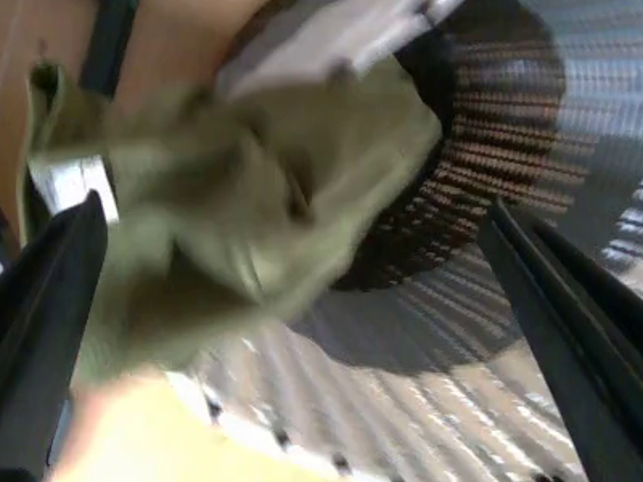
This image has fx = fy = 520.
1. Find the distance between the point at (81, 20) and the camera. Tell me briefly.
Somewhere near 514 millimeters.
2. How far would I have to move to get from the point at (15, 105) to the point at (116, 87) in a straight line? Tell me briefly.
Somewhere around 109 millimeters.
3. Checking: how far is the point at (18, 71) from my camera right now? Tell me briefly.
510 millimeters or so.
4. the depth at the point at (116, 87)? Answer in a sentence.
I'd say 549 millimeters.
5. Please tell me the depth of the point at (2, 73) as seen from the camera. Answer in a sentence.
The point at (2, 73) sits about 505 millimeters away.
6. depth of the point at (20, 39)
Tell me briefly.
499 millimeters or so.
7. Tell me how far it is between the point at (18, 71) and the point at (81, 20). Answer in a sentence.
That's roughly 86 millimeters.
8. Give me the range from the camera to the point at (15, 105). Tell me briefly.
Looks like 521 millimeters.
